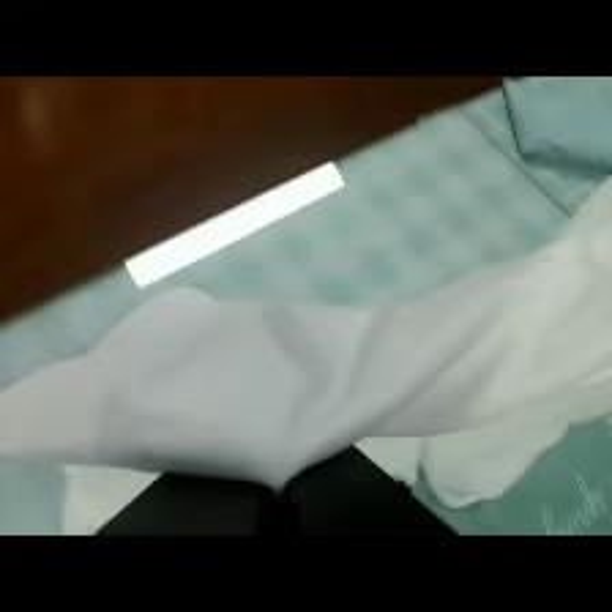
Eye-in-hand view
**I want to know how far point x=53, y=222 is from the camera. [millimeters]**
724

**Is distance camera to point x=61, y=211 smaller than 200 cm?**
yes

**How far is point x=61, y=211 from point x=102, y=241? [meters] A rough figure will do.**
0.06

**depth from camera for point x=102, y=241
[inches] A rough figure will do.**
29

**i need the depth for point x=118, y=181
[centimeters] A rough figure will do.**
75

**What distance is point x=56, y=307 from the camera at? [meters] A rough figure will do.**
0.69

